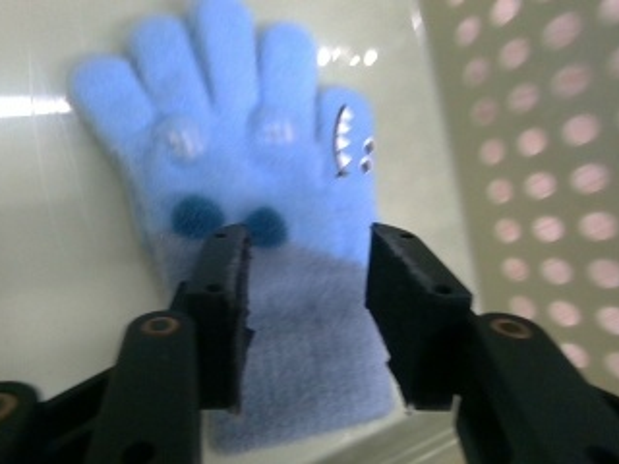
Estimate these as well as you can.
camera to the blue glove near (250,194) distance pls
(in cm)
Its depth is about 10.6 centimeters.
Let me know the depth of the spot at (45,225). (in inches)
It's about 4.7 inches away.
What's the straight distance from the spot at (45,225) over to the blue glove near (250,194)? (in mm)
Around 67 millimeters, point to point.
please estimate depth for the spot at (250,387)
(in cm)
Roughly 9.9 centimeters from the viewpoint.
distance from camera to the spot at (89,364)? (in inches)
Estimated at 4.9 inches.
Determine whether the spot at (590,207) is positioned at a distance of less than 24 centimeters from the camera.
yes
